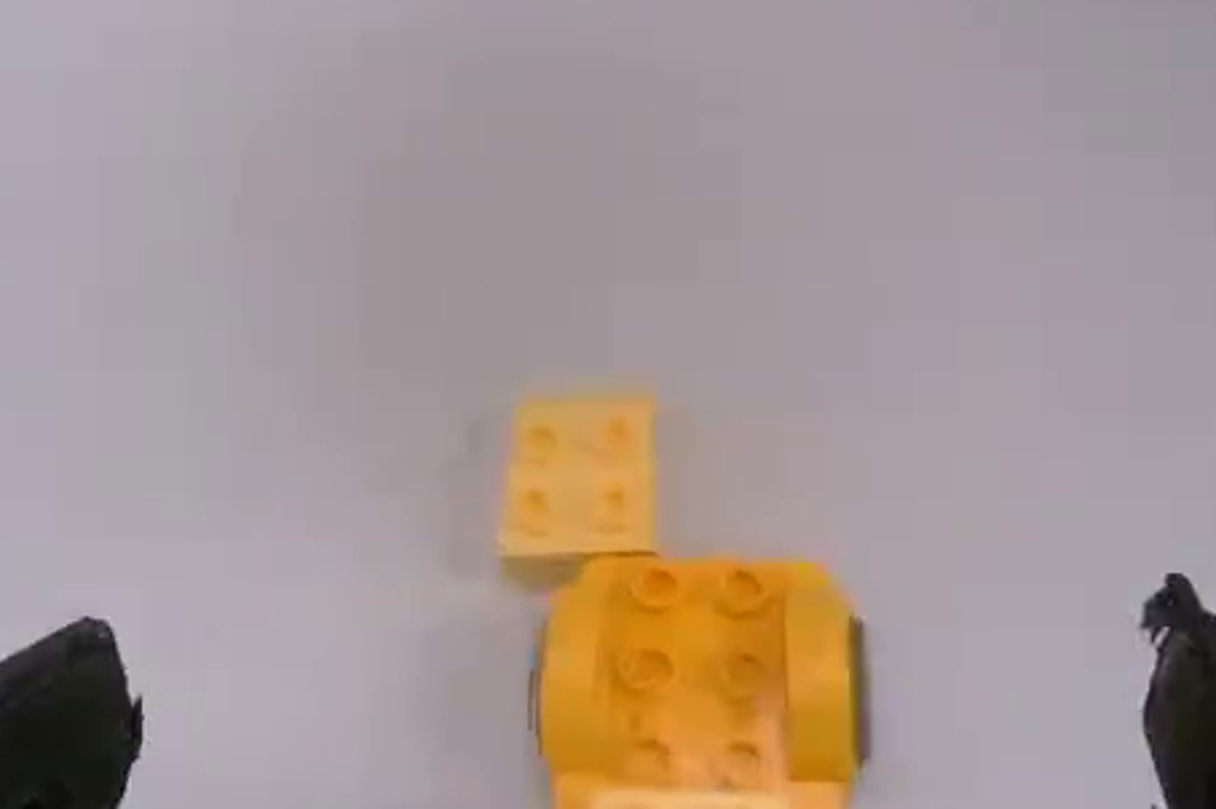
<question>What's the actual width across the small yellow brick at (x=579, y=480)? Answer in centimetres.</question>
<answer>3.3 centimeters</answer>
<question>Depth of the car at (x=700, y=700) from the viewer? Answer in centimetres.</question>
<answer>19.2 centimeters</answer>
